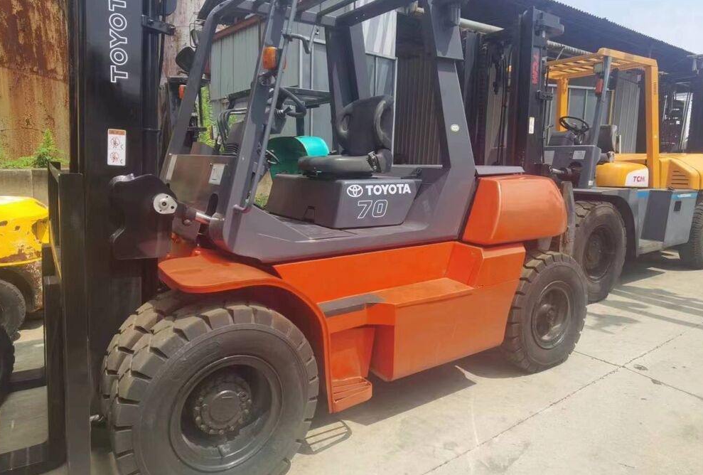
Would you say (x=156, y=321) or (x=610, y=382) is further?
(x=610, y=382)

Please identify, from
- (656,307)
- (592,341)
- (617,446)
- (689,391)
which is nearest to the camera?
(617,446)

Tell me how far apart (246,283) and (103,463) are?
4.53 ft

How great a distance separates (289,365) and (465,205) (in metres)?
1.75

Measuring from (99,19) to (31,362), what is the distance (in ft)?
10.2

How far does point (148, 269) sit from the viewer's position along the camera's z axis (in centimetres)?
276

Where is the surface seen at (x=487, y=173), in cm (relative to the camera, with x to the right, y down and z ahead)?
(101, -47, 378)

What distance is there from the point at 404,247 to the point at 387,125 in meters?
0.85

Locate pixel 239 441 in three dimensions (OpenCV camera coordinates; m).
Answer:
(-0.57, 1.04, 2.64)

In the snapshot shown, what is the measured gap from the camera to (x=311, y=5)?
138 inches

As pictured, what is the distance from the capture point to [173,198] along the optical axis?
247cm

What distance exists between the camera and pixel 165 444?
235 cm

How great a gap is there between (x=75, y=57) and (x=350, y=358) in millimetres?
2180

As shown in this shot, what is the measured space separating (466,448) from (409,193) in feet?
5.34

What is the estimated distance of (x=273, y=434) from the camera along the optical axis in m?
2.68

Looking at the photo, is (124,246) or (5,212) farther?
(5,212)

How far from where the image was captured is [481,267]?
3488mm

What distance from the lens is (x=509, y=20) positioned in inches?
495

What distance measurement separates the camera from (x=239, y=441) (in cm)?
265

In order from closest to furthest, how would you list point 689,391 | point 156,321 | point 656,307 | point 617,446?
point 156,321 < point 617,446 < point 689,391 < point 656,307

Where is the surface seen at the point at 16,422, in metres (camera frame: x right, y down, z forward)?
(-2.14, 1.18, 3.31)

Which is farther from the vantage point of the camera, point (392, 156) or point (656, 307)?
point (656, 307)

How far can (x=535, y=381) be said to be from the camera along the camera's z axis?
4.02 metres
